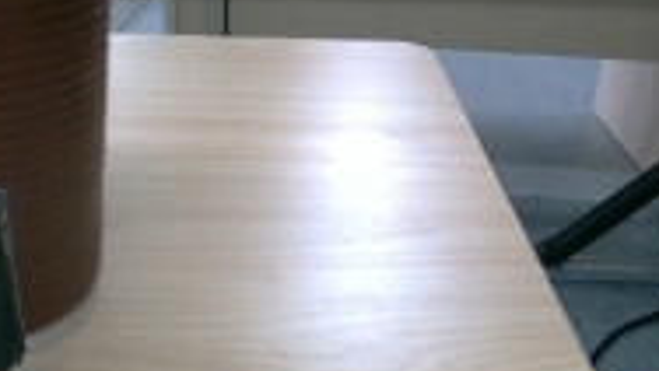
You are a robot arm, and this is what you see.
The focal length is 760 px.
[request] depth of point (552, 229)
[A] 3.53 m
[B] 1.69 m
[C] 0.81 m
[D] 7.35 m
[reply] [B] 1.69 m
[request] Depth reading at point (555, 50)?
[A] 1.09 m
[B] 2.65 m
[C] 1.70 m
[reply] [C] 1.70 m
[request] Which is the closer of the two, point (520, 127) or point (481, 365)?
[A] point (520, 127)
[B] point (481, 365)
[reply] [B] point (481, 365)
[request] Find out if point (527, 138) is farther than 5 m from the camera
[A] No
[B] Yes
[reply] [A] No
